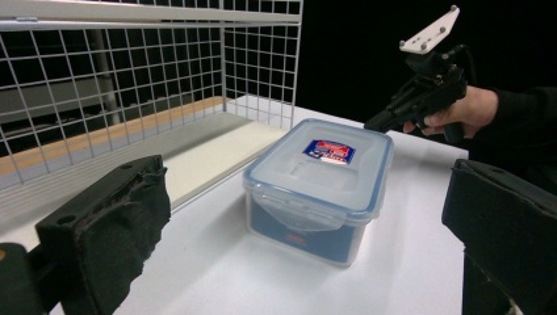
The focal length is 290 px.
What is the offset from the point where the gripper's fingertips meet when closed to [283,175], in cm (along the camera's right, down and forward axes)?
(-0.5, 0.9, 15.4)

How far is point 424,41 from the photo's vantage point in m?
0.346

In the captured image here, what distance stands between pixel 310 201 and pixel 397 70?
478 millimetres

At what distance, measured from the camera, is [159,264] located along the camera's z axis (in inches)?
9.88

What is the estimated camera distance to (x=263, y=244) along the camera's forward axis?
0.279 meters

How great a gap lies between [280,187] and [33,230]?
0.230m

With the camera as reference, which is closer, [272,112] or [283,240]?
[283,240]

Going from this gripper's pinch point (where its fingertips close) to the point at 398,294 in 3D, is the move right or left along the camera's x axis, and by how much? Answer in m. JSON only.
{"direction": "right", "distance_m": 0.091}

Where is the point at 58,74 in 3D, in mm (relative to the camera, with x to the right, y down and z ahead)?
(-302, -115, 388)

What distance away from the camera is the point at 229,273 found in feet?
0.810

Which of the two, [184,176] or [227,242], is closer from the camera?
[227,242]

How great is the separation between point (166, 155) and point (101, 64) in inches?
6.94

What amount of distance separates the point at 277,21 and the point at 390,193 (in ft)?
0.895

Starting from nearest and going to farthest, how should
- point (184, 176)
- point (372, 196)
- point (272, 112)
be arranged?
point (372, 196)
point (184, 176)
point (272, 112)

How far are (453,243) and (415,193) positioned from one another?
90 millimetres

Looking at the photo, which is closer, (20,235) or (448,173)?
(20,235)

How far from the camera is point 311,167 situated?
0.286 metres

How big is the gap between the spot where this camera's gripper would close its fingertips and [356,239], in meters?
0.153

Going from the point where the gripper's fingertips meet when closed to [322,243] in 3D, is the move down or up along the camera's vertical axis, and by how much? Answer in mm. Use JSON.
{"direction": "down", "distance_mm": 69}

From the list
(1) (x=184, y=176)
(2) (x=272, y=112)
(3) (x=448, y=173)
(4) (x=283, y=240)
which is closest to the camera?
(4) (x=283, y=240)

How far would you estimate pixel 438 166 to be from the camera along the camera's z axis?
448mm

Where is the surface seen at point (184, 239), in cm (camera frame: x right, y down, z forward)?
(-9.2, 8.0, 27.9)

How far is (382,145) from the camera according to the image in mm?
339

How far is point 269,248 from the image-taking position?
0.275 metres

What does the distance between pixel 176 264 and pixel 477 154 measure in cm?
49.4

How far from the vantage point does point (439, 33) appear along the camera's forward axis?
33.8cm

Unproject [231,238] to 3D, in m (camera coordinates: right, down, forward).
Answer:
(-0.047, 0.081, 0.285)
